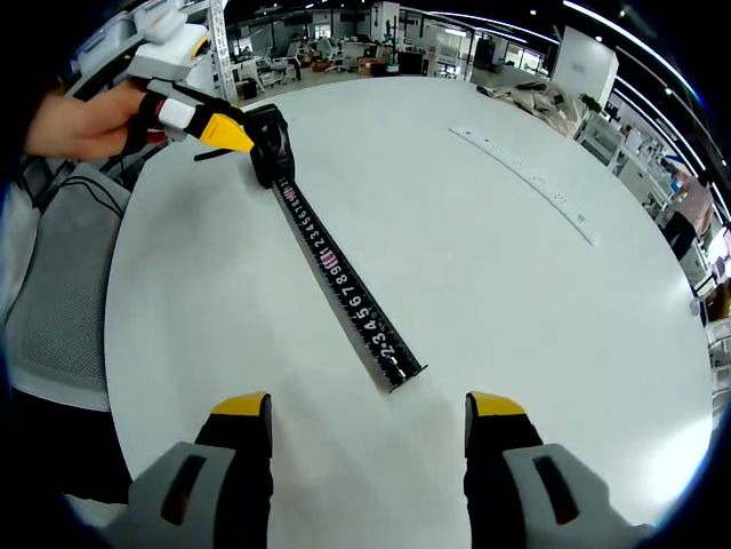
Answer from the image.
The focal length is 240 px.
Q: How far from the camera would you say the spot at 438,328 is?
A: 0.166 meters
Q: From the spot at 209,120, how far is the spot at 181,407?
A: 0.236 meters
Q: Would the spot at 284,272 be farther from the viewpoint than the spot at 230,341? Reply YES or NO.
A: YES
Q: Not the pixel distance, the real one: how far is the spot at 438,328 from the spot at 284,272?
A: 0.126 meters
Q: What's the distance from my viewpoint to the spot at 181,407?
A: 0.125 meters
Q: How much farther away does the spot at 171,260 sit than the spot at 209,120?
A: 0.055 meters
Q: How far away does the spot at 436,255 sit from the point where this was shot?
A: 0.199 meters
